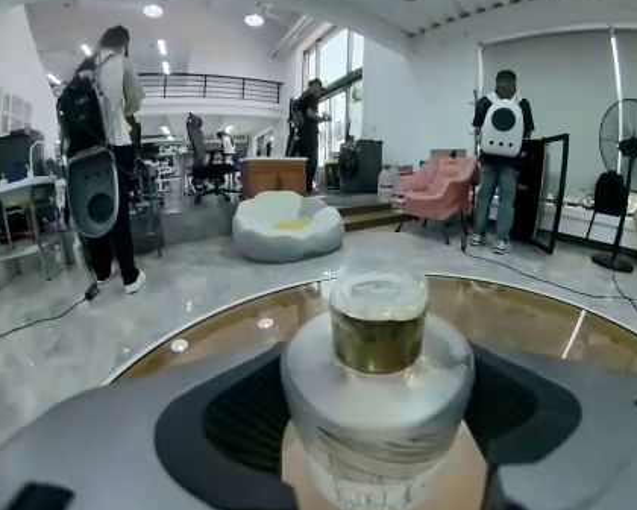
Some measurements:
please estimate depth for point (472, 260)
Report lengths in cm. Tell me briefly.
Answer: The depth of point (472, 260) is 150 cm.
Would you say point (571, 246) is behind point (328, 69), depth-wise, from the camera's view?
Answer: no
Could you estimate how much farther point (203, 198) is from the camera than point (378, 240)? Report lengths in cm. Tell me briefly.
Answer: The range offset of point (203, 198) beyond point (378, 240) is 109 cm.
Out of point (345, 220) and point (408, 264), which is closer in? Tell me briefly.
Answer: Of the two, point (345, 220) and point (408, 264), the one nearest the camera is point (408, 264).
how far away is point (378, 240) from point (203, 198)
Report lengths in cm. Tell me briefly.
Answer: The vector from point (203, 198) to point (378, 240) has a length of 256 cm.
